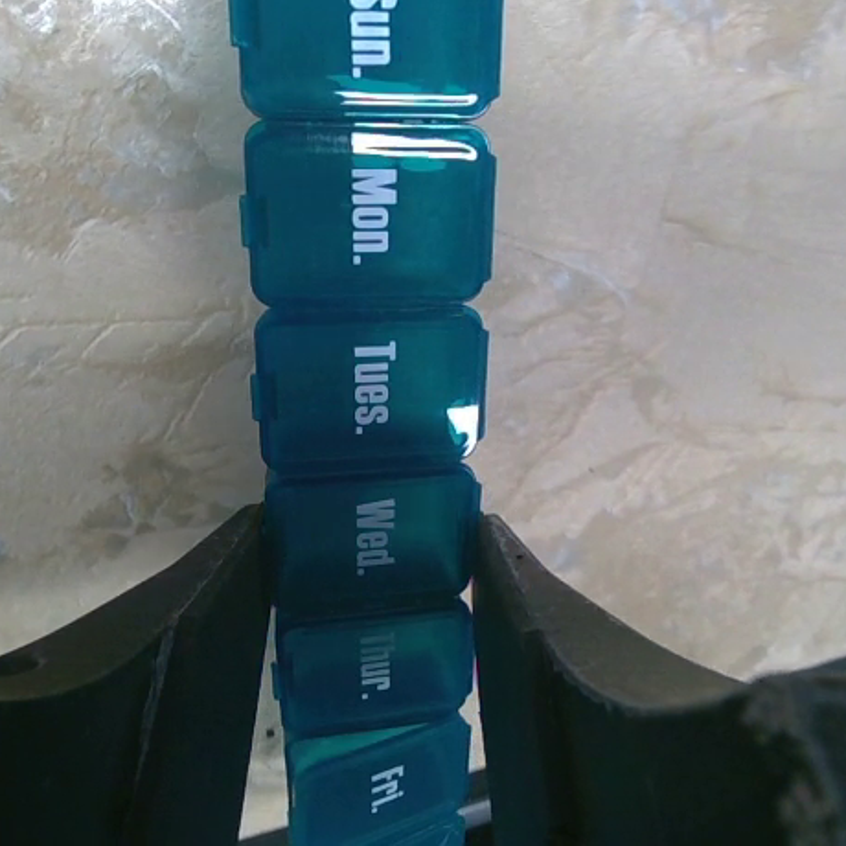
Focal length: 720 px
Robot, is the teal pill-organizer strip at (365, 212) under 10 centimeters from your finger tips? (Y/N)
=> Y
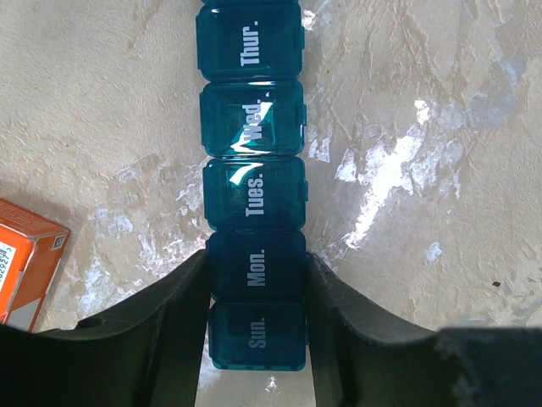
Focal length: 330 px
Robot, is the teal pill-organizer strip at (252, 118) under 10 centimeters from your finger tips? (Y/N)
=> Y
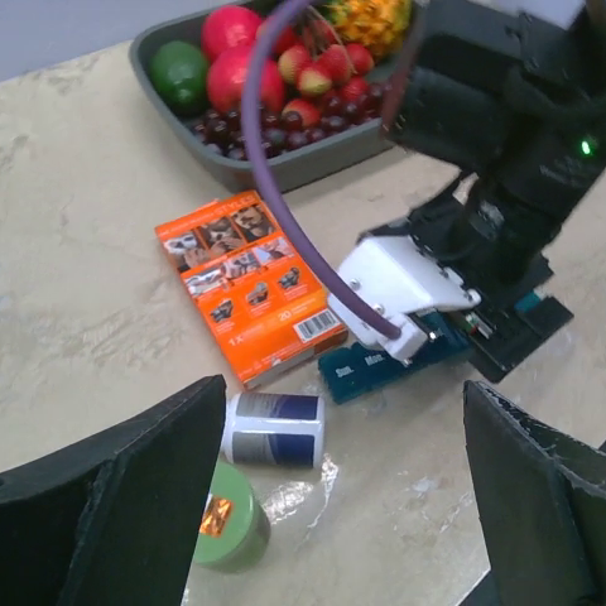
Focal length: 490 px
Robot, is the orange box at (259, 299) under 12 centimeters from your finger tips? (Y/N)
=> N
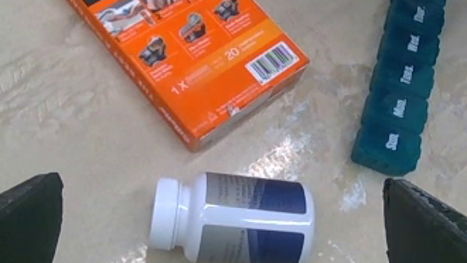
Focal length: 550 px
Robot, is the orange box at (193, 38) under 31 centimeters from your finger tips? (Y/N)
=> Y
